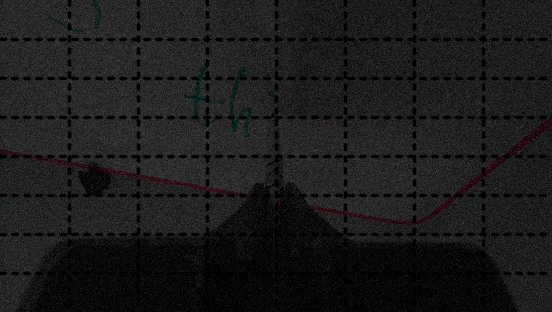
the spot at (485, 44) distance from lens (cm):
14
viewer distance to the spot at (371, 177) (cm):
23
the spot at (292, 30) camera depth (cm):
14
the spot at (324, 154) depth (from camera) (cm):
21
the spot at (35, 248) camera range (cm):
28
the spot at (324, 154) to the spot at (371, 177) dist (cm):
5
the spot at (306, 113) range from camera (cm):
18
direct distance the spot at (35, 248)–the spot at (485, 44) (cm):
40
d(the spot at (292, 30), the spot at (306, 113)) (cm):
6
